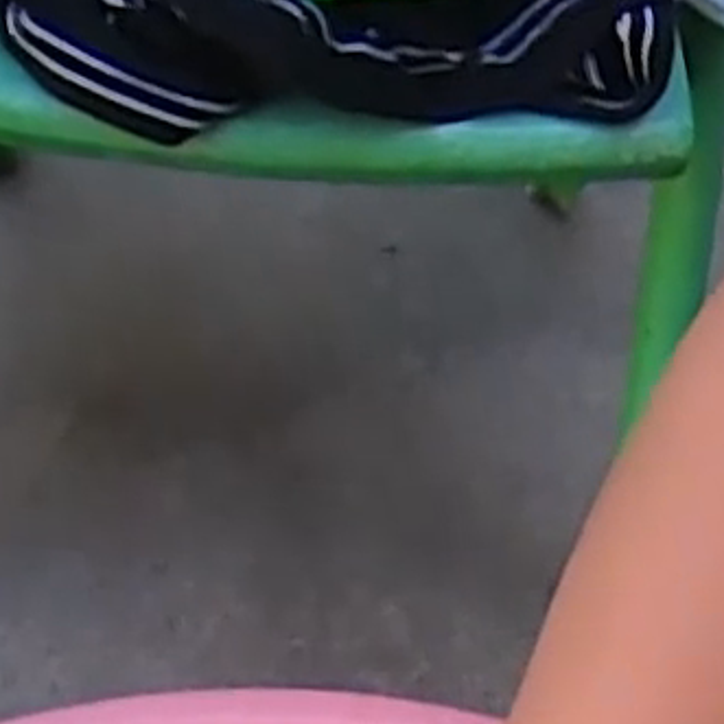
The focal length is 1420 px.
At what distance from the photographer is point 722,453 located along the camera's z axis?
293mm

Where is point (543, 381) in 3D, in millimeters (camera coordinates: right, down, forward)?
(95, 10, 736)

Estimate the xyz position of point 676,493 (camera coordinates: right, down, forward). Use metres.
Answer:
(0.068, 0.028, 0.301)

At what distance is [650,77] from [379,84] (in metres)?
0.081

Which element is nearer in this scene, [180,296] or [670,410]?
[670,410]

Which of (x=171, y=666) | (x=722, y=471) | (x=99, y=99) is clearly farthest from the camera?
(x=171, y=666)

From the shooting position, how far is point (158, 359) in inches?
28.52

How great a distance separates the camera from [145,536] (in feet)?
2.106

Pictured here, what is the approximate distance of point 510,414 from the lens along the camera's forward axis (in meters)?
0.710

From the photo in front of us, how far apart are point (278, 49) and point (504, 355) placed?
1.203 feet

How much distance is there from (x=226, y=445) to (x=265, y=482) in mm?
39

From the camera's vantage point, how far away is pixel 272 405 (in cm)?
71.7

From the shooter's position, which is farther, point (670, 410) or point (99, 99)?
point (99, 99)

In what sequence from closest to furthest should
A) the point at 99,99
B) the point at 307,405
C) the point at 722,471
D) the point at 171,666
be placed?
the point at 722,471 < the point at 99,99 < the point at 171,666 < the point at 307,405

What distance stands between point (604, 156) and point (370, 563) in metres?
0.259

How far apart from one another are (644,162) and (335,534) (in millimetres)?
264

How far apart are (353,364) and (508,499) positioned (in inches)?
4.75

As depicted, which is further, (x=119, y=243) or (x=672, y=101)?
(x=119, y=243)

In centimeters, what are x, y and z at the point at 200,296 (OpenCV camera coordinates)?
(-8.3, -3.4, 74.0)

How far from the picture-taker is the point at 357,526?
0.641 metres

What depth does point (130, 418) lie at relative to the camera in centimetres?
70.2

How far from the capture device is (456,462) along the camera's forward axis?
67.7 cm

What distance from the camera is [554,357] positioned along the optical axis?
0.749 m
